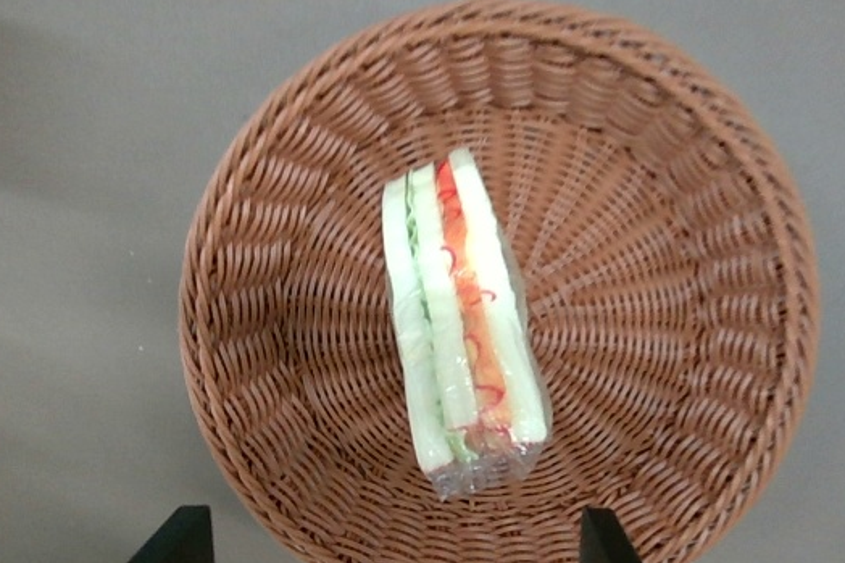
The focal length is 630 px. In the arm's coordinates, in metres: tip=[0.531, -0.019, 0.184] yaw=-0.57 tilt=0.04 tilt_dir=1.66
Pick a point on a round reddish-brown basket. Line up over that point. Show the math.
Round reddish-brown basket: pixel (649, 207)
Spot straight below the gripper: (416, 446)
Gap right in the picture ≈ 0.112 m
Gap up in the picture ≈ 0.085 m
Picture right, in the arm's axes = (cos(yaw), sin(yaw)) = (cos(-0.57), sin(-0.57)) = (0.842, -0.540)
Picture up, in the arm's axes = (-sin(yaw), cos(yaw)) = (0.540, 0.842)
Move = gap right × picture right + gap up × picture up = 0.112 × (0.842, -0.540) + 0.085 × (0.540, 0.842) = (0.140, 0.011) m
Target = tip + move = (0.531, -0.019) + (0.140, 0.011) = (0.671, -0.008) m
Distance to move = √(0.140² + 0.011²) = 0.140 m
Lined up already (within 0.02 m)? 0.140 ≥ 0.02, so no
